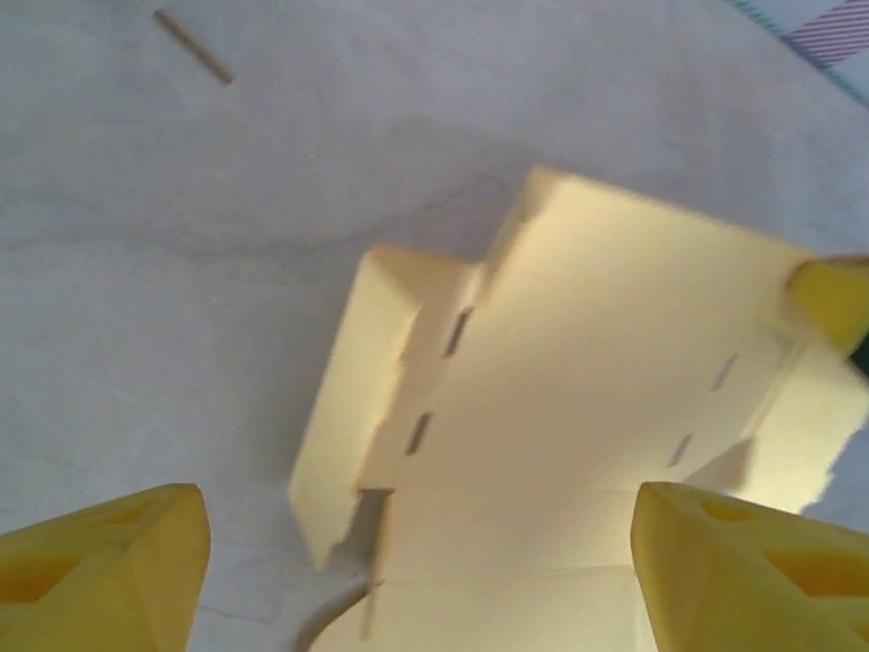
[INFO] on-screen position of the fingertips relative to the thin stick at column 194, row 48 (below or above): below
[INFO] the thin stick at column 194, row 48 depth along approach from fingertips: 20.8 centimeters
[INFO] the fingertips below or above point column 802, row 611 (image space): above
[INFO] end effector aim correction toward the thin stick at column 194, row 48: left by 9.4 centimeters, up by 5.1 centimeters
